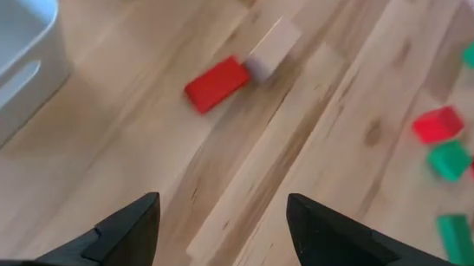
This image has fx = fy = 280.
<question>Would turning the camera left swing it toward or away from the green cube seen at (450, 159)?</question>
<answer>away from</answer>
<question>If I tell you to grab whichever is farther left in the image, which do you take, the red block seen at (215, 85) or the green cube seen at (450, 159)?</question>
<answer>the red block</answer>
